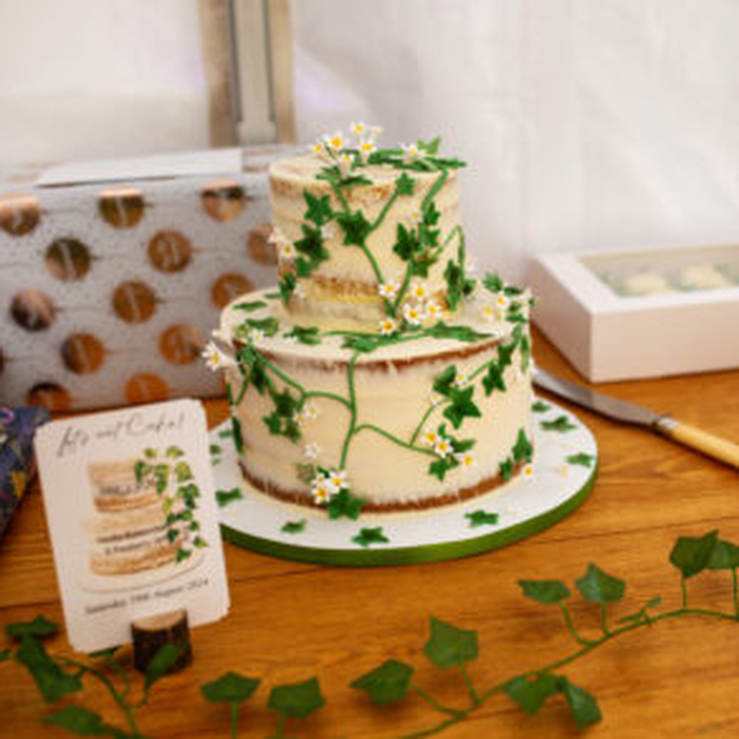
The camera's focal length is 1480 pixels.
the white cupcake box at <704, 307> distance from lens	133.1 centimeters
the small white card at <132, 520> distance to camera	89.0 centimeters
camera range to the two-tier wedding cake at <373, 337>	103.4 centimeters
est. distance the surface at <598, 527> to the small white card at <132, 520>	35.1 centimeters
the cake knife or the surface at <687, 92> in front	the cake knife
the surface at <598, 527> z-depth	108.0 centimeters
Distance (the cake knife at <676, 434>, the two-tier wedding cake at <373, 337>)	29.6 centimeters
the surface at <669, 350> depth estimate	134.1 centimeters
